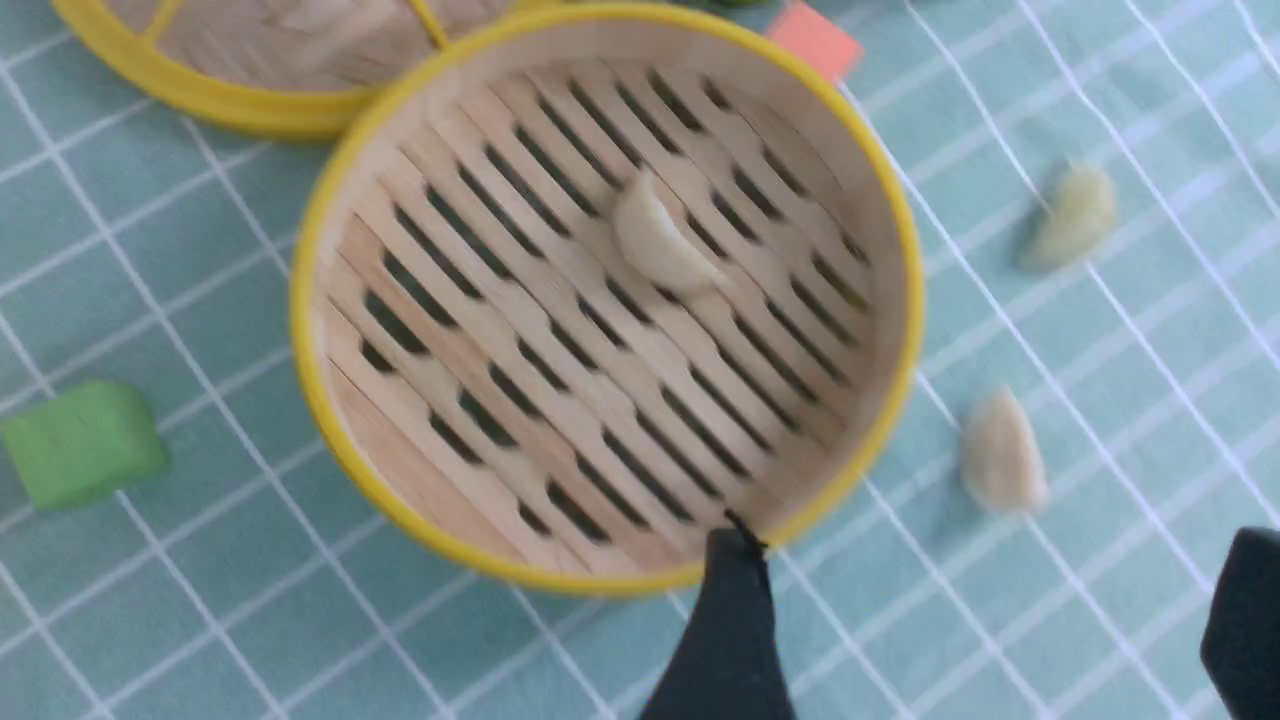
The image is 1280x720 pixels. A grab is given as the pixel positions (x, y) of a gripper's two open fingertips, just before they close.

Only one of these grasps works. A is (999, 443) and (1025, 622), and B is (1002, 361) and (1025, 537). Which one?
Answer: B

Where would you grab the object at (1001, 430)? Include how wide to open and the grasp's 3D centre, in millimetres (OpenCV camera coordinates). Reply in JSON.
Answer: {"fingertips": [[946, 487], [1040, 427]], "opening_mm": 50, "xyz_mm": [147, 36, 383]}

